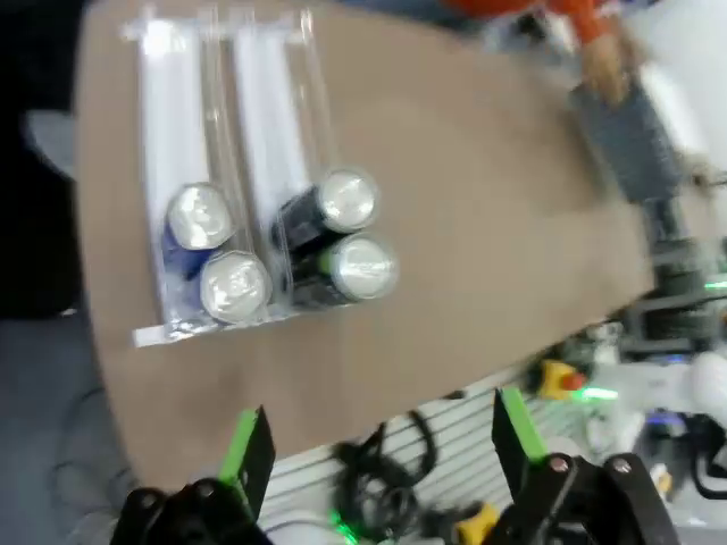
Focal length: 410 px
For the blue can at (198, 221) and the dark can at (354, 271), which is farther from the camera? Reply in plain English.
That would be the dark can.
Width across the dark can at (354, 271), please. A rough figure will do. Reply in plain English.
Maybe 48 mm.
